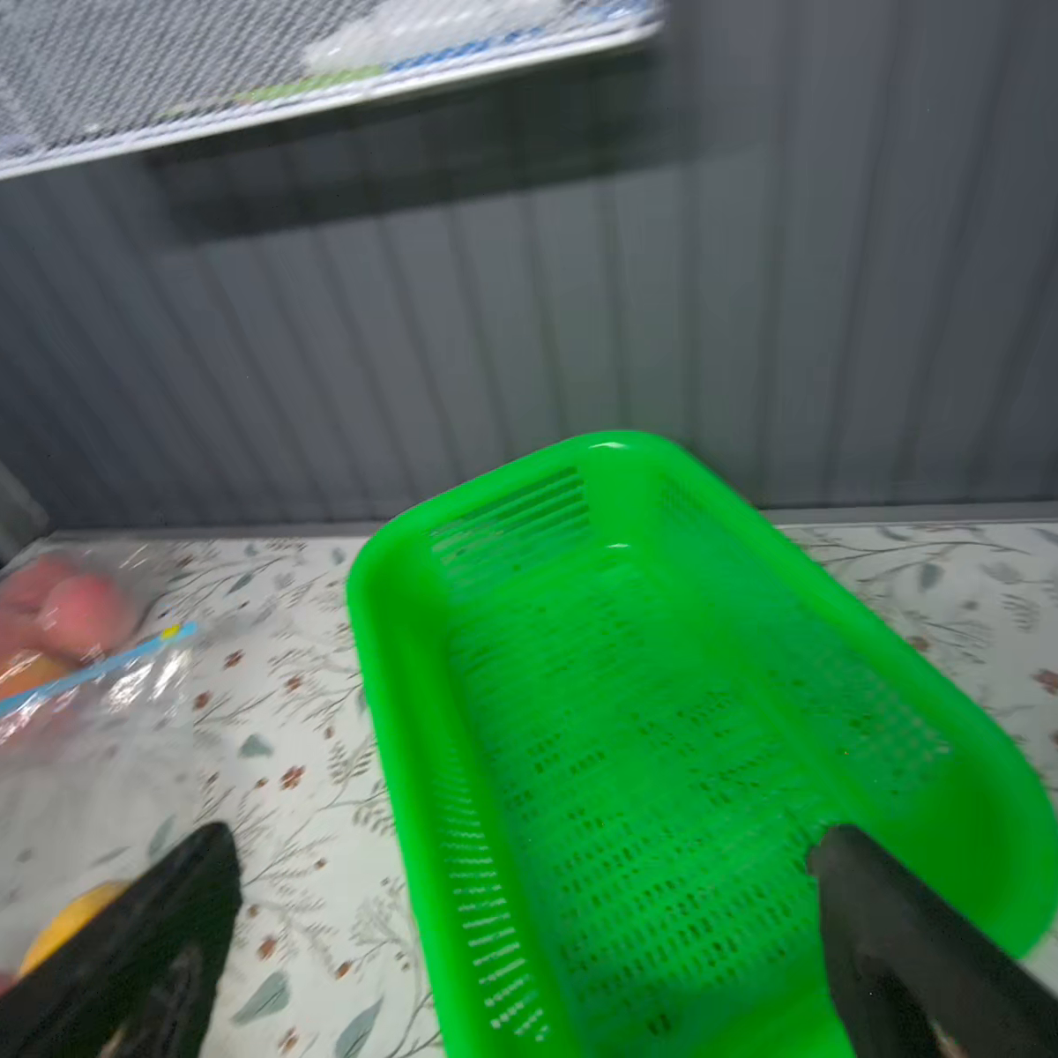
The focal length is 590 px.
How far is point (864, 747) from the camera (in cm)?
32.3
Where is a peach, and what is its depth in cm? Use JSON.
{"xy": [86, 619], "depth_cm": 51.6}
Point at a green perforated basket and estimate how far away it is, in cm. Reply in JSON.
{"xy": [639, 696], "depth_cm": 41.6}
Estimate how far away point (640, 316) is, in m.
0.455
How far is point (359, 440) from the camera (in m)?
0.573
